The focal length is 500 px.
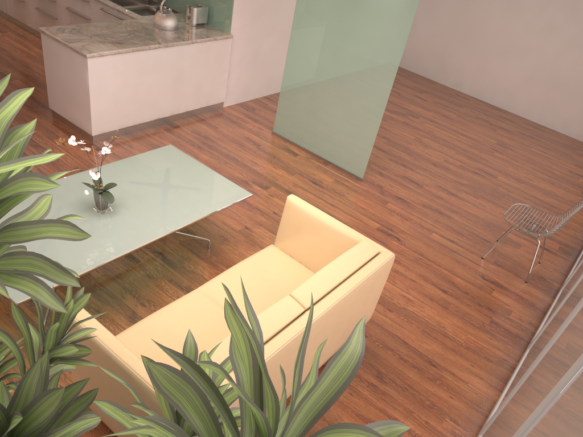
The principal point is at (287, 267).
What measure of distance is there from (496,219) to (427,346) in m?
2.41

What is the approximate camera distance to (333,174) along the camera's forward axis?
5.59 meters

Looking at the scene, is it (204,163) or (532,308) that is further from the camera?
(204,163)

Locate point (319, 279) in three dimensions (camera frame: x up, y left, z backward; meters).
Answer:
(-0.07, -0.17, -2.80)

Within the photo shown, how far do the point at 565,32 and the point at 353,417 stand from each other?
24.2ft

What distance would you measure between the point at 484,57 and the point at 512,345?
20.6 feet

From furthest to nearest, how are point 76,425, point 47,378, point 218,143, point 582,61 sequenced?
point 582,61 > point 218,143 > point 47,378 > point 76,425

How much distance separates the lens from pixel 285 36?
667cm

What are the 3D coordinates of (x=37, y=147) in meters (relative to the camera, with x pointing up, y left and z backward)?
(1.17, 2.43, -4.87)

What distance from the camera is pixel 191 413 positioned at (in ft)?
3.40

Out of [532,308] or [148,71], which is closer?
[532,308]

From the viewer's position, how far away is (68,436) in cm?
165

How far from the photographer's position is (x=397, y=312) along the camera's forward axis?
3.99 meters

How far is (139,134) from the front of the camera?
5.45 m

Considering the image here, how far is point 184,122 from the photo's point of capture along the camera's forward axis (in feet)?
19.3

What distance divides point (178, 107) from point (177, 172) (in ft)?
7.20

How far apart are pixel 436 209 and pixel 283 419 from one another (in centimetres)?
475

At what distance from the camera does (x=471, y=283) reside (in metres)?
4.50

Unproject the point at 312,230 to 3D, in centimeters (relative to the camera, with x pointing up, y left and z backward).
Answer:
(25, -17, -344)

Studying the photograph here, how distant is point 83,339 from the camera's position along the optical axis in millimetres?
1755

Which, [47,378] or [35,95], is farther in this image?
[35,95]

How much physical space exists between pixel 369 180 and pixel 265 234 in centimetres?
176

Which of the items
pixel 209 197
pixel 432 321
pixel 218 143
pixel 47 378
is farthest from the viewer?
pixel 218 143
